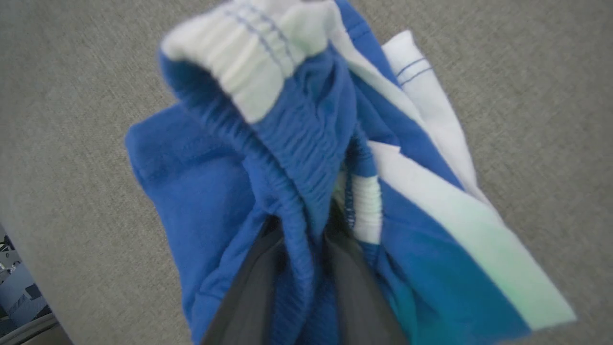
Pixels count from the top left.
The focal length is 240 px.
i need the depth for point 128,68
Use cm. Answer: 12.3 centimeters
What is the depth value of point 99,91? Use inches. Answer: 4.9 inches
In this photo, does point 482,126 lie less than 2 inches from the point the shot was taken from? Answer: no
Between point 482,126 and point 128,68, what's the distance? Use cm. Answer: 18.1 centimeters
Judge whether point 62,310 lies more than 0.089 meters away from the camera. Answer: yes
